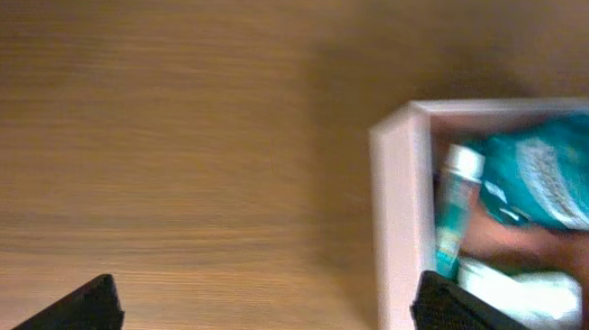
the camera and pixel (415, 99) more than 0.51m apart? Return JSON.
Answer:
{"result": false}
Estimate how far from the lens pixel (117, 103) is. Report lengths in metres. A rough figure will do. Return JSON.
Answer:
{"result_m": 0.32}
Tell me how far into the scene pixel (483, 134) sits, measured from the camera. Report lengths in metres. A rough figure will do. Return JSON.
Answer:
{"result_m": 0.31}
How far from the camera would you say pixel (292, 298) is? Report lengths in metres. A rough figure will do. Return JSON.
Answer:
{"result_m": 0.31}
